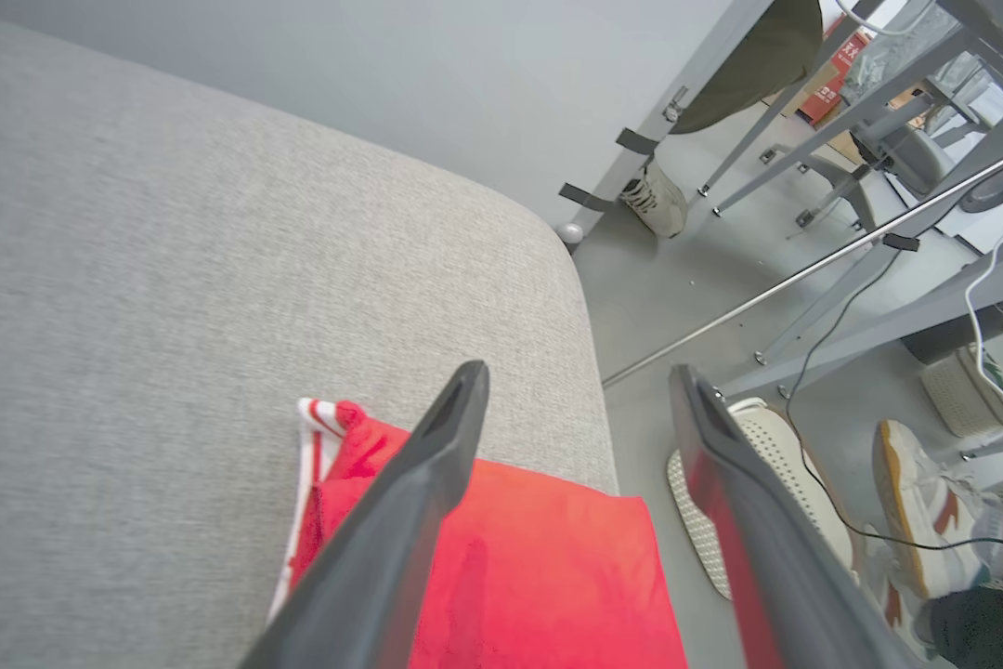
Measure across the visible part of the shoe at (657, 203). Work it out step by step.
Actual span ≈ 12.5 cm
Endpoints: (641, 219), (676, 187)
Span in pixels = sqrt((676 - 641)^2 + (219 - 187)^2) = 47 px
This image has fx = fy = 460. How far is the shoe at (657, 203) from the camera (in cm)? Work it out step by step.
Distance from the camera = focal length * actual span / span in pixels = 460 * 12.5 / 47 = 122.3 cm
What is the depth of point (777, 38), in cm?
66.9
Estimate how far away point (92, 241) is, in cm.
19.6
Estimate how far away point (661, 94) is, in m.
0.464
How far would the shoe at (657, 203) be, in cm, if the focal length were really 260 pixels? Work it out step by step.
Distance from the camera = focal length * actual span / span in pixels = 260 * 12.5 / 47 = 69.1 cm
